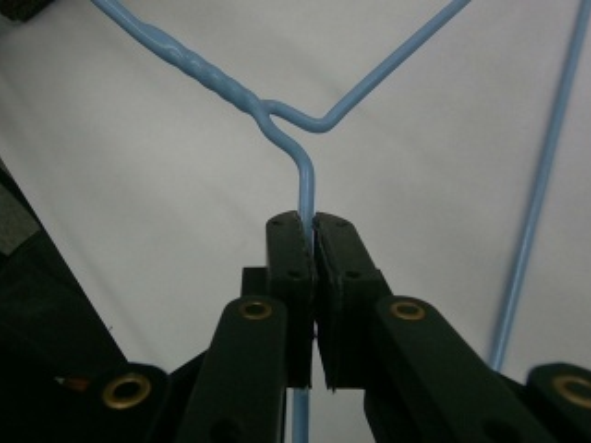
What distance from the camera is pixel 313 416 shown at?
15.2 cm

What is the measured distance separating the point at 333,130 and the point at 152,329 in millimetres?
124

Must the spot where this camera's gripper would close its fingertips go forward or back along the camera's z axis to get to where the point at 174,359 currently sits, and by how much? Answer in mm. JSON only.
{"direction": "forward", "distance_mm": 56}

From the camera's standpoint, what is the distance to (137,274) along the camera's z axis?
0.608 ft

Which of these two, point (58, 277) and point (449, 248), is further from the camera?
point (58, 277)

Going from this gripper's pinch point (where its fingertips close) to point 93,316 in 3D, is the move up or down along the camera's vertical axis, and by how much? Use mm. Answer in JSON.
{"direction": "down", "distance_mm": 62}

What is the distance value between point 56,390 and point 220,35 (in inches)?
9.71

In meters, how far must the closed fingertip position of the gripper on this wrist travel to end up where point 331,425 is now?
0.08

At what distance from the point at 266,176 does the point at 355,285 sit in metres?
0.12

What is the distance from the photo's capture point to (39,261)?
30.8cm

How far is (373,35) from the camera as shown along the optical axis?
0.683ft

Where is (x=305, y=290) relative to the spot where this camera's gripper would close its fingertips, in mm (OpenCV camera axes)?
(0, 6, -38)

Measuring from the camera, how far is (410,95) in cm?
19.3

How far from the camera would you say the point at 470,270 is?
0.16 meters

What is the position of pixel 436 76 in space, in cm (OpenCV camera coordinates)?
(6.6, -6.8, 19.3)

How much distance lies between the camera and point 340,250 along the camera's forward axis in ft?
0.27

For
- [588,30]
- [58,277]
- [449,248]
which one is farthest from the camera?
[58,277]

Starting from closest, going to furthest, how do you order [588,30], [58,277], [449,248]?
1. [449,248]
2. [588,30]
3. [58,277]

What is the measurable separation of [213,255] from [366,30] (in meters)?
0.14

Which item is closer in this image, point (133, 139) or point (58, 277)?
point (133, 139)

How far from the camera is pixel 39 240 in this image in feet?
1.06

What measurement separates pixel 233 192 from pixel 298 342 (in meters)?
0.12

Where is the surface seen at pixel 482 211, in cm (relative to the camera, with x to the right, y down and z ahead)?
(7.6, -0.4, 16.7)

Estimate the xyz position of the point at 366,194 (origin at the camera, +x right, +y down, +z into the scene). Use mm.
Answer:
(31, -12, 179)

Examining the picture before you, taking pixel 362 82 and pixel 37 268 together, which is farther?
pixel 37 268

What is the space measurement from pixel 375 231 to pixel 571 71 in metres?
0.11

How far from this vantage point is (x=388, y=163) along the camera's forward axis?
0.599 feet
